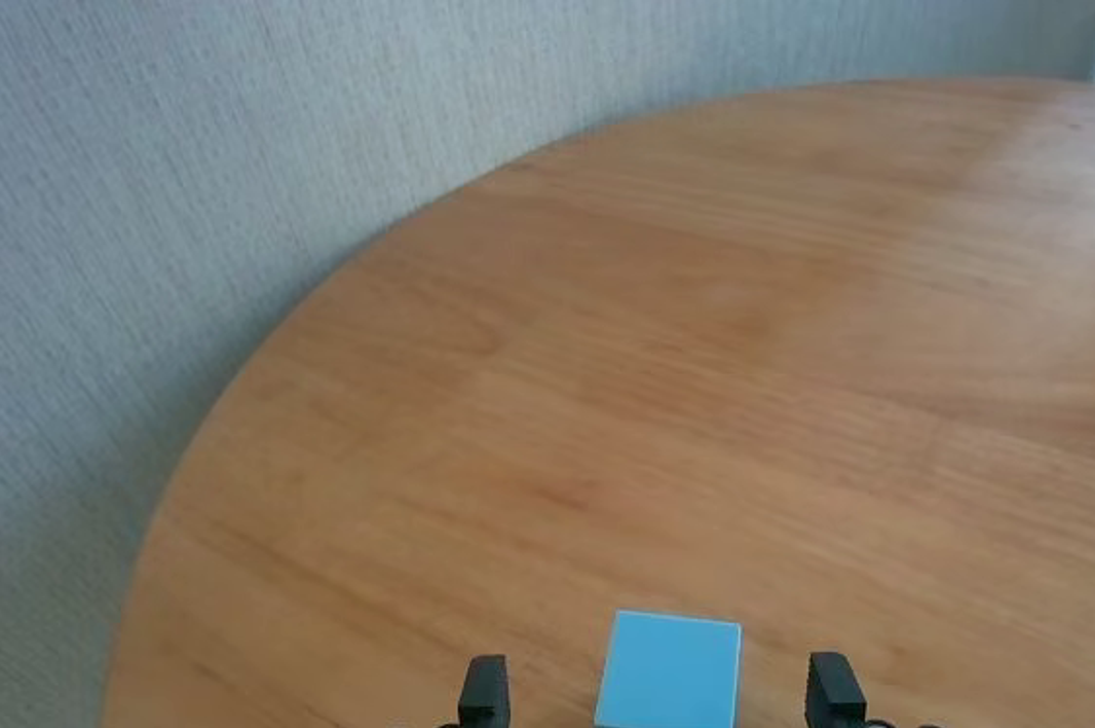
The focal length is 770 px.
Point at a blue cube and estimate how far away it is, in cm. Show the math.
Pixel: (665, 719)
Edges: (601, 694), (733, 708)
Span in pixels = √((733 − 601)² + (708 − 694)²) = 133 px
Physical span ≈ 2.9 cm
Depth = focal length × physical span / span in pixels = 770 × 2.9 / 133 = 16.8 cm
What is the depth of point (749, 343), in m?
0.300
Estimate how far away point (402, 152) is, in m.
0.382
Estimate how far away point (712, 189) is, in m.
0.387
